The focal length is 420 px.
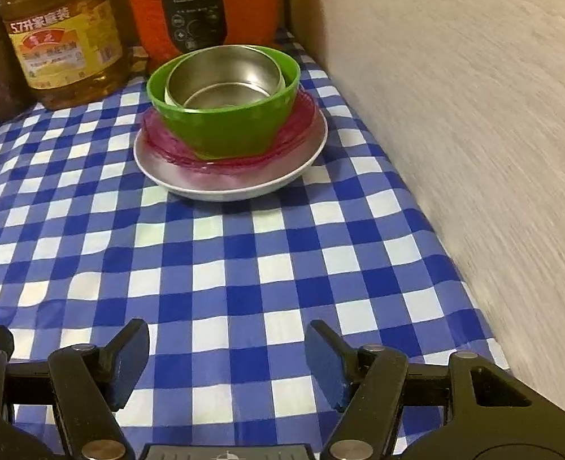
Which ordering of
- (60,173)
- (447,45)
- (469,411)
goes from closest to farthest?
(469,411)
(447,45)
(60,173)

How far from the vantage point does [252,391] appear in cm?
27.6

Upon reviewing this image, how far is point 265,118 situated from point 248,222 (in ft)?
0.314

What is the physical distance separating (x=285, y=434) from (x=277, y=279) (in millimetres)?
128

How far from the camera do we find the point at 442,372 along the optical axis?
8.9 centimetres

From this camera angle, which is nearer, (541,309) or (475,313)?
(541,309)

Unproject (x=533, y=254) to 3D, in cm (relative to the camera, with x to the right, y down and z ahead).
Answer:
(16.9, 1.6, 24.6)

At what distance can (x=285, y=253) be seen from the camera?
361 millimetres

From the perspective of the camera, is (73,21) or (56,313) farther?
(73,21)

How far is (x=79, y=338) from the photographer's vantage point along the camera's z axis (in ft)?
0.992

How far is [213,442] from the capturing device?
0.249 meters

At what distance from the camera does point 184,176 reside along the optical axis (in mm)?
385

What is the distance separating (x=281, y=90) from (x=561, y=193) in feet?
0.870

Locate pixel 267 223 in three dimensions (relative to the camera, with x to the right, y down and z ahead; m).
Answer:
(-0.014, -0.006, 0.386)

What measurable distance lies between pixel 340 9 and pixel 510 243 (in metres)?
0.373

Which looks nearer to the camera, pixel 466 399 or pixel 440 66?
pixel 466 399

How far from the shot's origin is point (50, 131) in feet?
1.719

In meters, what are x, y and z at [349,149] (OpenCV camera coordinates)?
(0.074, -0.088, 0.455)

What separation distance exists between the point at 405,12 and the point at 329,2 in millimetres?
216

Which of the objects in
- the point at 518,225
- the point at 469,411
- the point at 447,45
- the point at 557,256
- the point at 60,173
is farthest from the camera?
the point at 60,173

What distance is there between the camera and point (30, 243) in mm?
376

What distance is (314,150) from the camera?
0.397 metres

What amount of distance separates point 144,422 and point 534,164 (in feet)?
1.010
